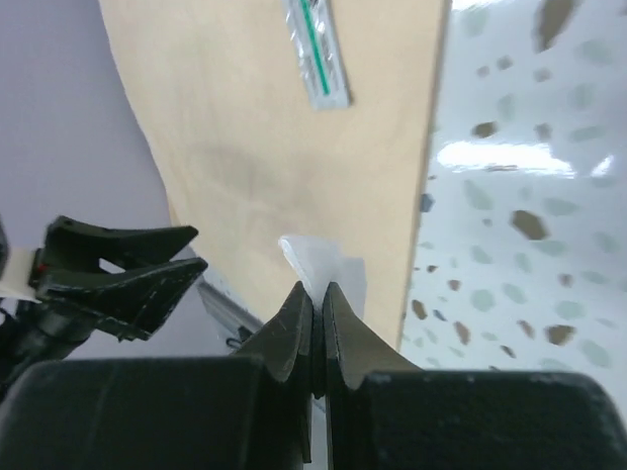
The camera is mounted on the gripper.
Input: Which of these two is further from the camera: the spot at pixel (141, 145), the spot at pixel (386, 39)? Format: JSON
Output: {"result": "spot at pixel (141, 145)"}
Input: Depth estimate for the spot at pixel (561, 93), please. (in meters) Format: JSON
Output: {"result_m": 0.178}
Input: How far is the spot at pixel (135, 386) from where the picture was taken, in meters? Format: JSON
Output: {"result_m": 0.033}
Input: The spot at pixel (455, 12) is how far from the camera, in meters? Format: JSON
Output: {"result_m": 0.200}
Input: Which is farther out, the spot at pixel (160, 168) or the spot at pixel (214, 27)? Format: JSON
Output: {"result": "spot at pixel (160, 168)"}
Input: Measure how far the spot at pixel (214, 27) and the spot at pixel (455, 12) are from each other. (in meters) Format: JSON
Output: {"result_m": 0.260}
